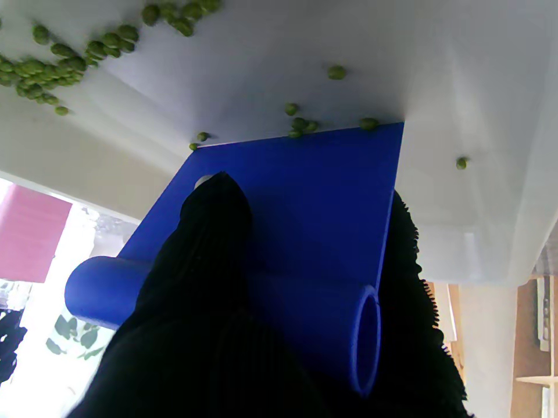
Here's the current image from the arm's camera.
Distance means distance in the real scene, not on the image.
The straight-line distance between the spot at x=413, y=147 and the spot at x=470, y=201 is 7.2 cm.
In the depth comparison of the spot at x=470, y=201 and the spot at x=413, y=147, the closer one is the spot at x=413, y=147.
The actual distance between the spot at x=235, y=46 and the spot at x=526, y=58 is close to 9.0 cm.
